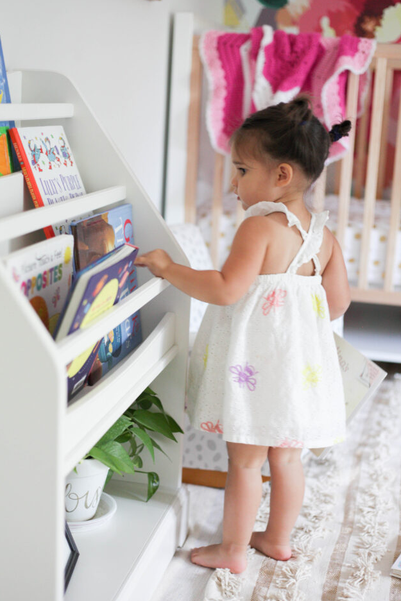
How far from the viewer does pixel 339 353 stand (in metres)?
1.57

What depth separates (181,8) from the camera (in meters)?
2.27

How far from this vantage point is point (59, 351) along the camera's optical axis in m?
0.76

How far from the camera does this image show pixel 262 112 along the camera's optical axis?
128 centimetres

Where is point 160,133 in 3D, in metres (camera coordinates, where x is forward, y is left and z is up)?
(2.20, 0.13, 0.55)

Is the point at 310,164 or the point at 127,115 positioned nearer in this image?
the point at 310,164

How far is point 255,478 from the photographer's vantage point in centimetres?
133

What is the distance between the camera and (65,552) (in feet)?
3.54

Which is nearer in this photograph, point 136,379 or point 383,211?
point 136,379

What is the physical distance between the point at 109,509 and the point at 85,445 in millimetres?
489

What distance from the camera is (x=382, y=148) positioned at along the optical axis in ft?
10.5

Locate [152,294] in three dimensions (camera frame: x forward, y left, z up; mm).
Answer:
(1133, 82, 10)

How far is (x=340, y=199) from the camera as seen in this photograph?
7.45 feet

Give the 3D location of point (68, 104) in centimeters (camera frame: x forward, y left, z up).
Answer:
(119, 24, 35)

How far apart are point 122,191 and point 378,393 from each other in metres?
1.44

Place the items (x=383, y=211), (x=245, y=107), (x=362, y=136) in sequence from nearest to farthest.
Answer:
(x=245, y=107) → (x=383, y=211) → (x=362, y=136)

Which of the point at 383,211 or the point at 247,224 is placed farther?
the point at 383,211

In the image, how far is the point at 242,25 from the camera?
3100 mm

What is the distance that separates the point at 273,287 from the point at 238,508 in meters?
0.45

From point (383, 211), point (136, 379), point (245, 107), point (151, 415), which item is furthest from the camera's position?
point (383, 211)

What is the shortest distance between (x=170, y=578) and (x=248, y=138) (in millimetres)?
868

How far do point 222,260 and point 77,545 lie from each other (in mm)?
1334

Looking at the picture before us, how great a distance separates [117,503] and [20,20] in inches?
36.9
